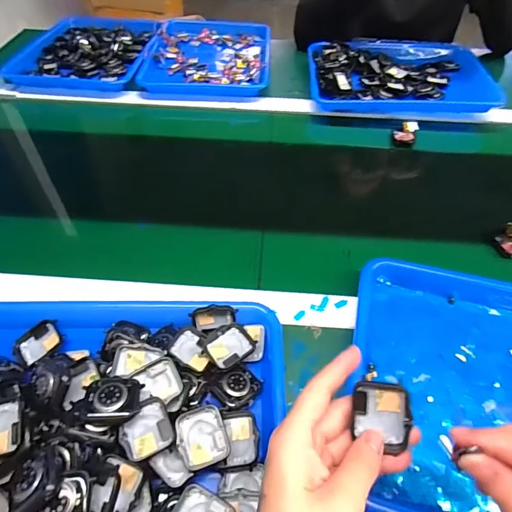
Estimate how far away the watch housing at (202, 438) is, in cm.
30.3
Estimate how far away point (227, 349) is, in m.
0.36
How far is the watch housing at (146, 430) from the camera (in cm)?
29.9
